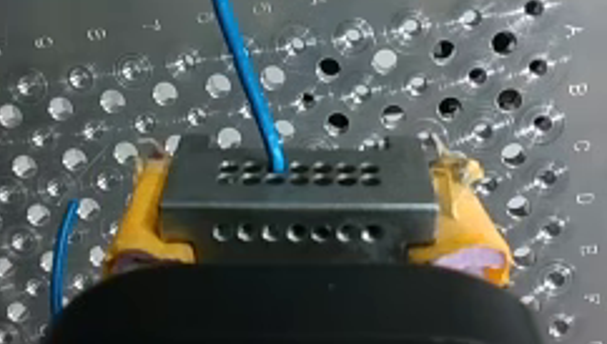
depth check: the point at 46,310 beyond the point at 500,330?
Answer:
Yes
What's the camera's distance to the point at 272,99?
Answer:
0.275 m
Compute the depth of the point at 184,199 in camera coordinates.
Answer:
0.118 m
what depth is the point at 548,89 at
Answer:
0.278 m
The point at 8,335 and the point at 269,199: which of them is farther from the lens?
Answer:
The point at 8,335
